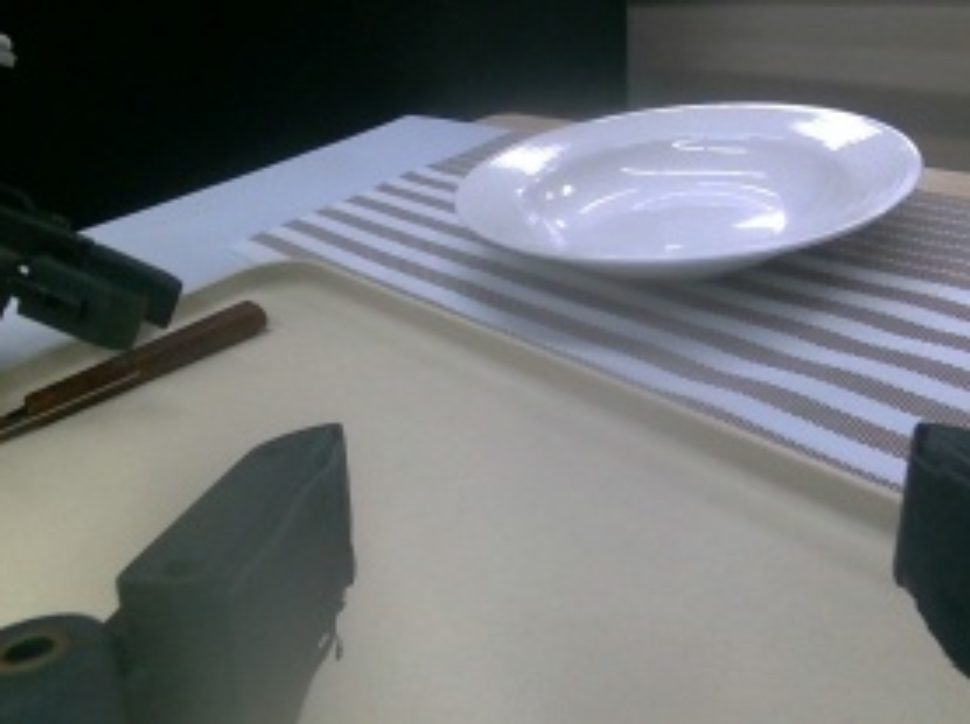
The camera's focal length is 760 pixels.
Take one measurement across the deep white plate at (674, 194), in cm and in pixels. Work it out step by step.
Physical size ≈ 20.0 cm
Edge pixels: (460, 192), (912, 192)
Size in the image = 912 - 460 = 452 px
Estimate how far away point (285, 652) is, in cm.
7.4
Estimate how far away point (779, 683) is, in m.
0.167
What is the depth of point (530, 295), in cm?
34.1
